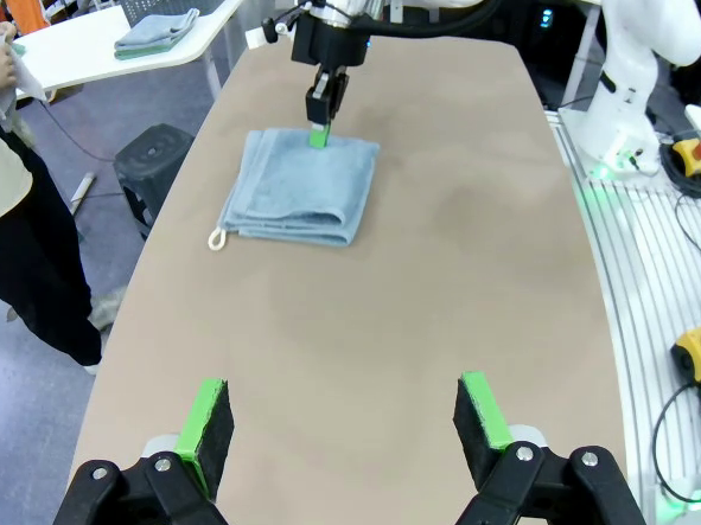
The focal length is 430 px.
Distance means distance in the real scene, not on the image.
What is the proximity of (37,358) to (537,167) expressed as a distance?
1818 mm

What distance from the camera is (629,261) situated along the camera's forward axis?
662mm

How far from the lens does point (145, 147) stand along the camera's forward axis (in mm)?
1418

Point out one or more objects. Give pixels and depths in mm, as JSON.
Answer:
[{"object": "white side table", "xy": [83, 52], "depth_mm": 1001}]

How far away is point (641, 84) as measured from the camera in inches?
24.95

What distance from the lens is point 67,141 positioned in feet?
7.24

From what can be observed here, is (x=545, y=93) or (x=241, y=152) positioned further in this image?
(x=545, y=93)

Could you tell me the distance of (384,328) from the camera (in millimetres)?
460

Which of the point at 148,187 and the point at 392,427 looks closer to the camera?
the point at 392,427

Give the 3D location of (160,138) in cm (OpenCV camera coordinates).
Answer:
(-69.9, -46.4, 144.3)

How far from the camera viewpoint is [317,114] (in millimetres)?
514

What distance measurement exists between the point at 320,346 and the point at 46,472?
141.8 cm

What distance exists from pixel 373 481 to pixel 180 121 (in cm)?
229.1

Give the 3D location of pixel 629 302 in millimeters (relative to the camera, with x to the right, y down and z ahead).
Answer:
(468, 65, 617)

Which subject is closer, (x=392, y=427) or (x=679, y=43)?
(x=392, y=427)

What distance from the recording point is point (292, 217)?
0.54 m

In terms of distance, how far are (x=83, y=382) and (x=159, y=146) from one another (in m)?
0.92

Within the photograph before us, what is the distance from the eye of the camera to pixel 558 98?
2234 millimetres
